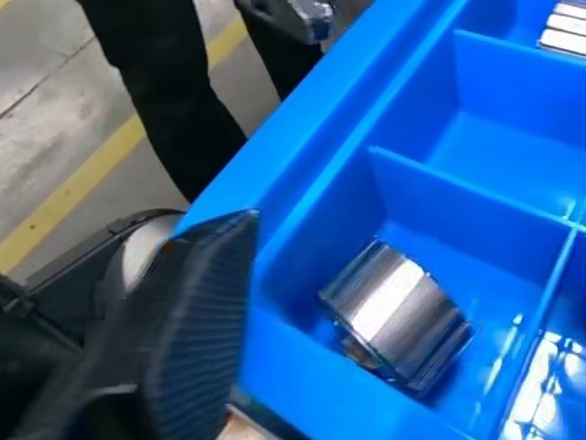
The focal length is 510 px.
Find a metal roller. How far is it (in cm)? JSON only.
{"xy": [403, 324], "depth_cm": 11.4}
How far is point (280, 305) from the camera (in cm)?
12.7
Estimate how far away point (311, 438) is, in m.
0.09
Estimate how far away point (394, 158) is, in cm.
13.5
